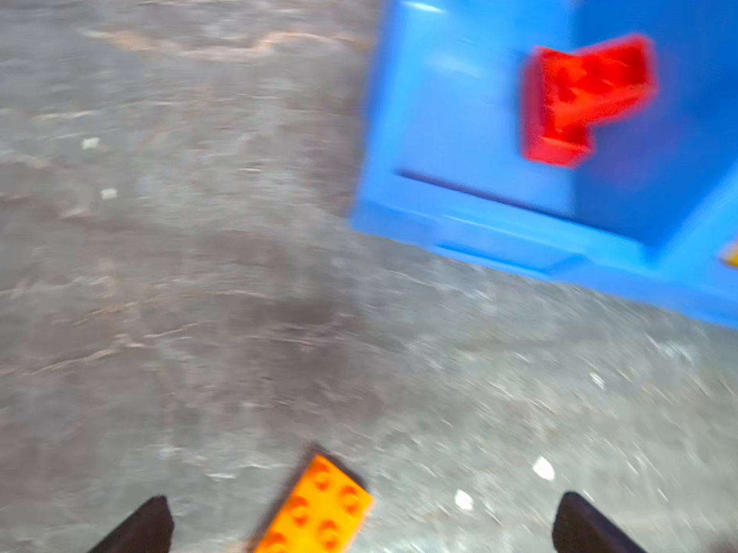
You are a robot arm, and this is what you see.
(1) The surface at [328, 43] is it farther from camera than the surface at [184, 350]?
Solution: Yep.
(2) Quick one: depth of the surface at [607, 338]?
Solution: 9 inches, roughly.
(3) How far is the surface at [715, 267] from me, looking through this camera?
Solution: 8 inches from the camera.
